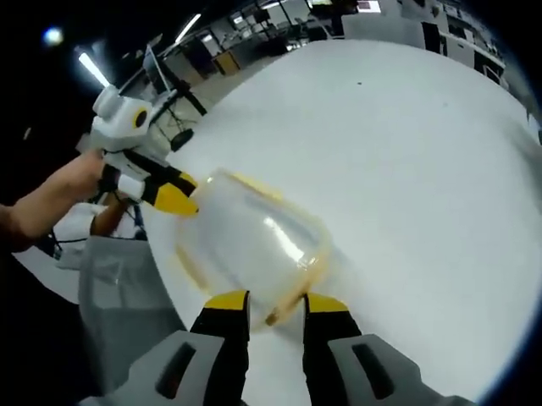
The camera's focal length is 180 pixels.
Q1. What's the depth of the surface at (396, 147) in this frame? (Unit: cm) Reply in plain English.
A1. The surface at (396, 147) has a depth from the camera of 20.3 centimeters.

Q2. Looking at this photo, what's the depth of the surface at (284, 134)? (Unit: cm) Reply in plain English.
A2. From the lens, the surface at (284, 134) is about 31.0 centimeters away.

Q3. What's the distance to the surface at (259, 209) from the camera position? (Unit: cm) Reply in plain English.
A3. Measured from the camera, the surface at (259, 209) is 24.6 centimeters away.

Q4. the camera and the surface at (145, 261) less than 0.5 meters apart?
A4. Yes

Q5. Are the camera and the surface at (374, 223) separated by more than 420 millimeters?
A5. No

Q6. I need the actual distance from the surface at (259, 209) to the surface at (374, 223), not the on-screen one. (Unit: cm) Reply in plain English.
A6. The distance separating the surface at (259, 209) and the surface at (374, 223) is roughly 15.0 centimeters.

